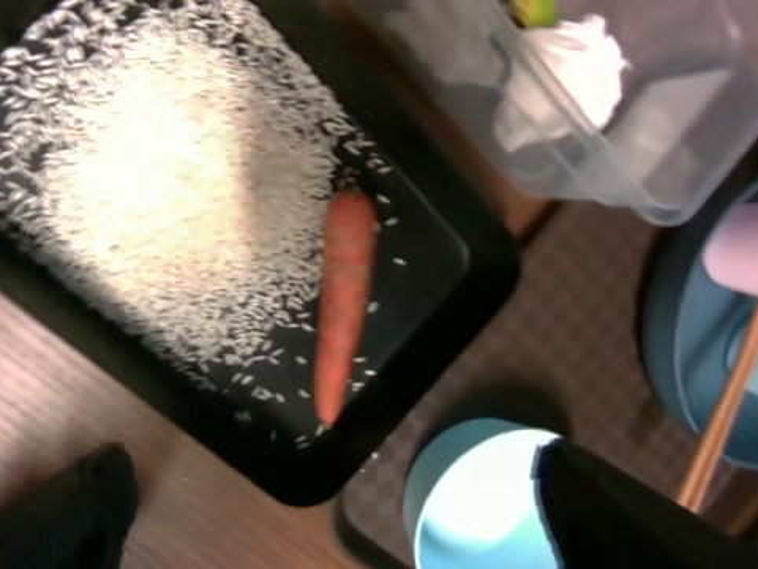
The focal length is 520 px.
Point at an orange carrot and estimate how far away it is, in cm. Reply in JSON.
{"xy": [343, 301], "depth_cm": 27.1}
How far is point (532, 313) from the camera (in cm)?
33.1
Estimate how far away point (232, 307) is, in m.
0.278
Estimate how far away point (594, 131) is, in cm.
20.9
